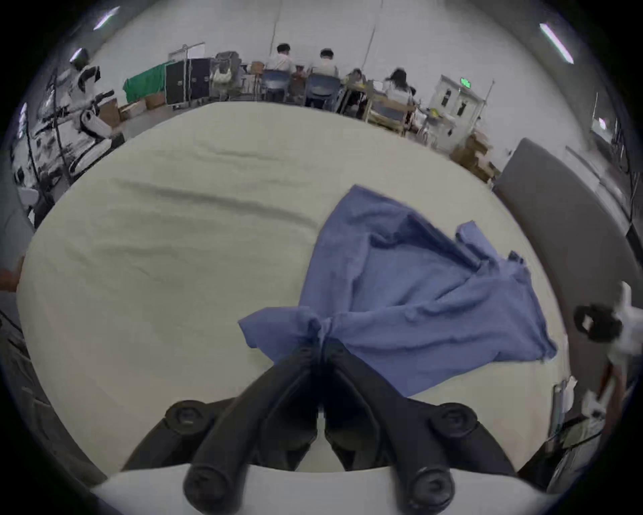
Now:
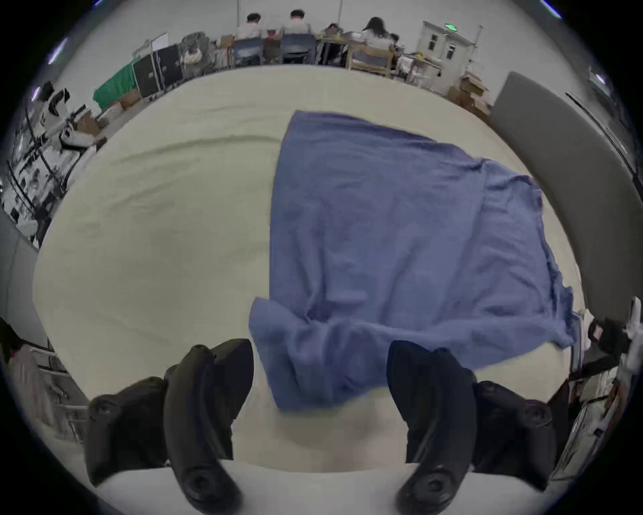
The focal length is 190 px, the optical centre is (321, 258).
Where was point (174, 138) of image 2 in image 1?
[190, 187]
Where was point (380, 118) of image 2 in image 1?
[401, 202]
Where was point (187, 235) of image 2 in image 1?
[205, 335]
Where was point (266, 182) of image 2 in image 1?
[291, 287]
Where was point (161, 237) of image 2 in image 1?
[173, 327]
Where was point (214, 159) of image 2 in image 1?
[233, 237]
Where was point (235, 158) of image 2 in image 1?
[257, 243]
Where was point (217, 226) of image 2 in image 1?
[238, 334]
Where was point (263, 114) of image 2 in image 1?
[288, 183]
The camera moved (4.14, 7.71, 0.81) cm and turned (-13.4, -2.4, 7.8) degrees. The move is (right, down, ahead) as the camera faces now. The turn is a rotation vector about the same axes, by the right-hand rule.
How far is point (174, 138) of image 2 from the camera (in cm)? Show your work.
In image 1: (190, 187)
Lens distortion: too large to triangulate
Depth ≈ 25.9 cm
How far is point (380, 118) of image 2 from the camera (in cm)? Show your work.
In image 1: (401, 202)
Lens distortion: too large to triangulate
Depth ≈ 34.6 cm
